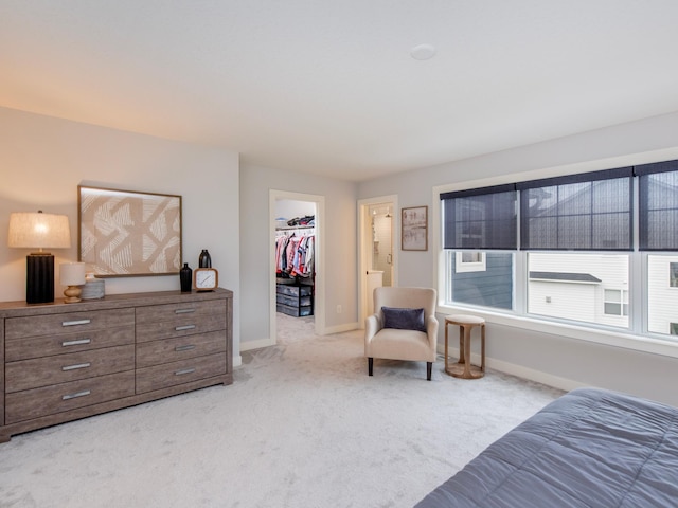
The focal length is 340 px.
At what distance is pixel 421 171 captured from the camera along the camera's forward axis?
459 centimetres

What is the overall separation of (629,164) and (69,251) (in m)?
4.83

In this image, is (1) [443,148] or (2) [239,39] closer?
(2) [239,39]

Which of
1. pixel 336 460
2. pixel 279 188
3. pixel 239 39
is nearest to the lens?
pixel 239 39

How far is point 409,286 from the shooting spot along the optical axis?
15.6ft

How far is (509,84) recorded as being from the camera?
7.43ft

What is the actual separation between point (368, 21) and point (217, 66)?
3.15 ft

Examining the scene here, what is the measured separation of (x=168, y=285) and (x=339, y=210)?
109 inches

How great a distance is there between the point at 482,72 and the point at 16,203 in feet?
11.8

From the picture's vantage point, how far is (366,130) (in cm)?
314

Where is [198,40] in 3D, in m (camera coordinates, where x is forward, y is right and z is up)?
(1.81, -0.74, 1.13)

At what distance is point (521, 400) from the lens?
3.00 meters

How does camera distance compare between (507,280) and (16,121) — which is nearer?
(16,121)

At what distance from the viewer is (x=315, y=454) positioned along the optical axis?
7.24 ft

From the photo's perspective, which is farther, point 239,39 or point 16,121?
point 16,121

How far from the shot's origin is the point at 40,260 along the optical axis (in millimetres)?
2611

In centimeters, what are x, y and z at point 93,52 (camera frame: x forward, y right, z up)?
(192, -138, 114)

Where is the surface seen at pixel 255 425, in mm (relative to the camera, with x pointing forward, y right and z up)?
(2562, -625, -1294)

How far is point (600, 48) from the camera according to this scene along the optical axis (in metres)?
1.85

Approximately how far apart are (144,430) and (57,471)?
53 centimetres

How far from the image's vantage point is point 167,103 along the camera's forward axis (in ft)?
8.46

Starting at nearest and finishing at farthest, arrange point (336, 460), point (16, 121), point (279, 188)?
point (336, 460) → point (16, 121) → point (279, 188)

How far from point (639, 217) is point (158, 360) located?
168 inches
